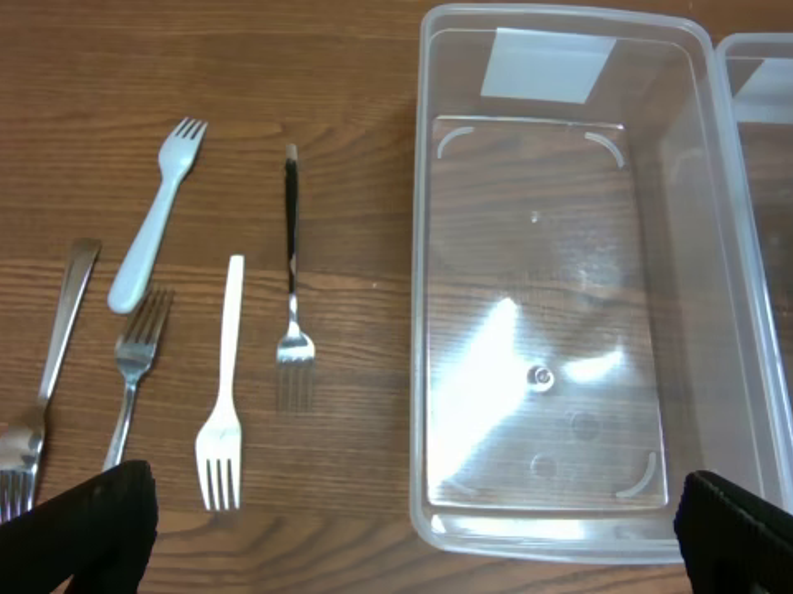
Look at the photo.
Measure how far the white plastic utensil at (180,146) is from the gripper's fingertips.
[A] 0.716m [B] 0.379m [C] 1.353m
B
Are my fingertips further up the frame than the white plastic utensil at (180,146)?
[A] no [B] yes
A
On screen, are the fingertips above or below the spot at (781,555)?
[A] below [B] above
B
